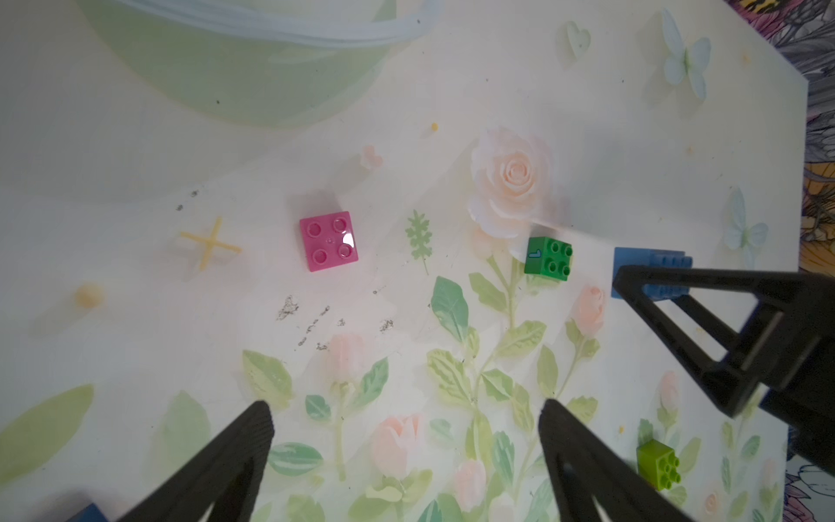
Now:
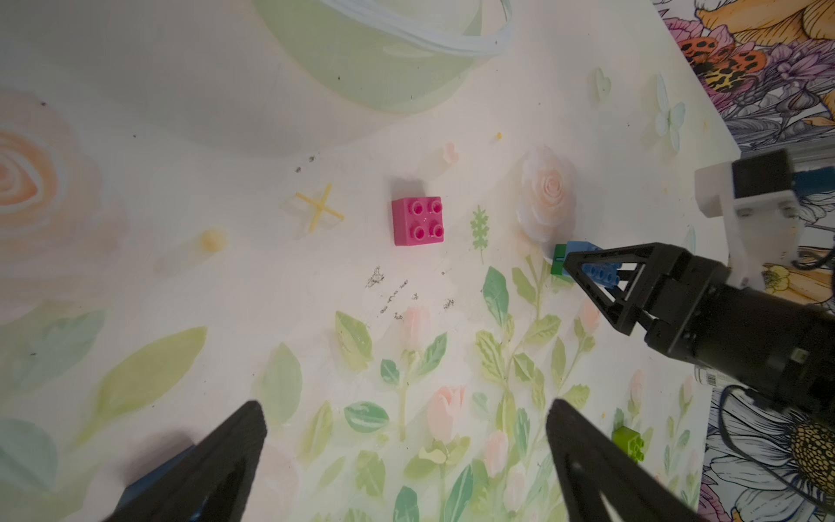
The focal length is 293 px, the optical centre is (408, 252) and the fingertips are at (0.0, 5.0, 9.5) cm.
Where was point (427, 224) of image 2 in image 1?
[332, 245]
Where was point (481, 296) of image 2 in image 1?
[429, 311]
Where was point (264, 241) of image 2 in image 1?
[149, 287]
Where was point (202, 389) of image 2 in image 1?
[95, 447]
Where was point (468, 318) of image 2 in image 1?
[415, 338]
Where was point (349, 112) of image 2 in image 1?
[235, 136]
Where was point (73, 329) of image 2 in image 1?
out of view
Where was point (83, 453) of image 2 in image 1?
out of view
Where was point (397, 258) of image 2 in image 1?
[313, 284]
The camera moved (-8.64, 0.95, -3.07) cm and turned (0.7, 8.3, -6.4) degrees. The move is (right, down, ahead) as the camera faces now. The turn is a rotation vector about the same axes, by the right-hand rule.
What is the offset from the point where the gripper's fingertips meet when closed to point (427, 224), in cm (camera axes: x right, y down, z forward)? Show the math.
Match in image 1: (332, 245)
Lens distortion: small
Without the rotation = (332, 245) rotated by (-0.7, -8.3, 6.4) degrees = (286, 237)
Shift in x = 286 - 427 = -141 px
Pixels from centre = 286 - 408 = -122 px
Depth = (focal length × move right - pixels from centre × move ahead) / shift = (293 × (-8.64) - (-122) × (-3.07)) / (-141) = (-2531.52 - 374.54) / (-141) = -2906.06 / (-141) = 20.6 cm
Right of the camera = (x - centre x) × depth / focal length = (427 - 408) × 20.6 / 293 = 1.3 cm
Down from the camera = (y - centre y) × depth / focal length = (224 - 252) × 20.6 / 293 = -2.0 cm
Offset = (right, down, depth) - fingertips = (1.3, -2.0, 20.6) - (0.0, 5.0, 9.5) = (1.3, -7.0, 11.1) cm
Between the fingers? no
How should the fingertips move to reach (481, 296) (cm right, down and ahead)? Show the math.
Match in image 1: (429, 311)
Lens distortion: small
Without the rotation = (429, 311) rotated by (-0.7, -8.3, 6.4) degrees = (380, 314)
Shift in x = 380 - 481 = -101 px
Pixels from centre = 380 - 408 = -28 px
Depth = (focal length × move right - pixels from centre × move ahead) / shift = (293 × (-8.64) - (-28) × (-3.07)) / (-101) = (-2531.52 - 85.96) / (-101) = -2617.48 / (-101) = 25.9 cm
Right of the camera ≈ 6.4 cm
Down from the camera ≈ 3.6 cm
Offset = (right, down, depth) - fingertips = (6.4, 3.6, 25.9) - (0.0, 5.0, 9.5) = (6.4, -1.4, 16.4) cm
Between the fingers? no
